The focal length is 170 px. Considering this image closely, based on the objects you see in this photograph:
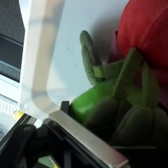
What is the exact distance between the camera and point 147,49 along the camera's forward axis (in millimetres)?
139

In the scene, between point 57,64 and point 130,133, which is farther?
point 57,64

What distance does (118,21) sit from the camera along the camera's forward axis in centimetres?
19.0

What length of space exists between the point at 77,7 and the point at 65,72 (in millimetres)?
85

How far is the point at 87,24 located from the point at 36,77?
108 mm

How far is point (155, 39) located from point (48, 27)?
0.430ft

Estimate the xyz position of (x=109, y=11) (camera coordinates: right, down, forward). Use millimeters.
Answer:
(28, -79, 188)

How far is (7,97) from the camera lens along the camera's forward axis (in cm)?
157.0

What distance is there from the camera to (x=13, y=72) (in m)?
1.430

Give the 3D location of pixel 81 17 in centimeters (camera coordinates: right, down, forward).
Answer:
(-0.3, -7.8, 20.0)

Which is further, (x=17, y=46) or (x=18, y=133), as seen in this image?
(x=17, y=46)

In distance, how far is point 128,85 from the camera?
0.135 meters

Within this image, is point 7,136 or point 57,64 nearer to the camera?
point 57,64

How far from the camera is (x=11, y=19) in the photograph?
1202 millimetres

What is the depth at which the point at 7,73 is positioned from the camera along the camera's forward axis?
145.2 cm

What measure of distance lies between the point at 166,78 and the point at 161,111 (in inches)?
1.69

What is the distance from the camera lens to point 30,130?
10.1 centimetres
